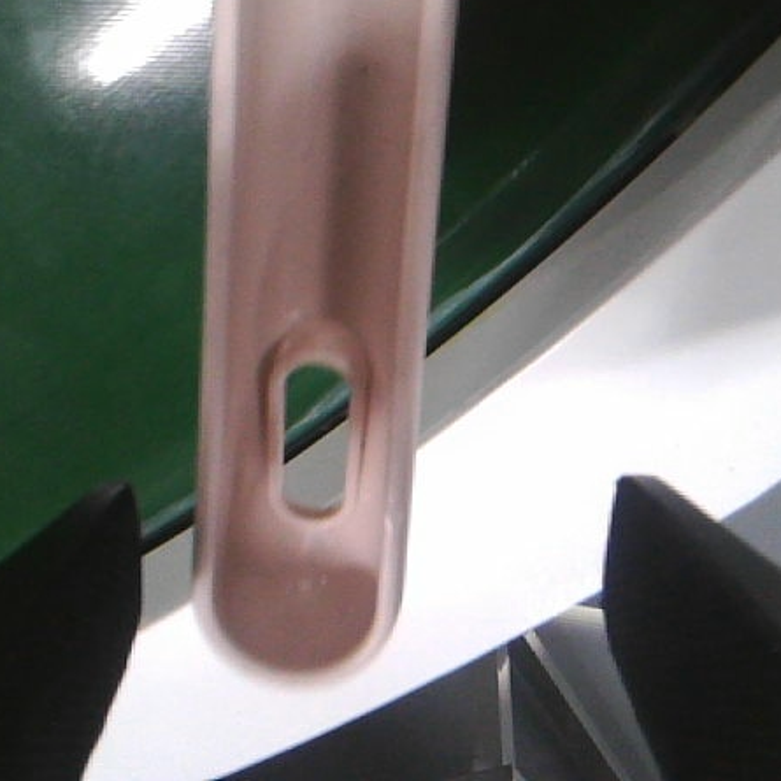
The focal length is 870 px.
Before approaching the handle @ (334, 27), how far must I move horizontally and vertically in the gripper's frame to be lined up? 0.005 m left and 0.067 m up
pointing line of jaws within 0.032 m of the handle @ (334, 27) No
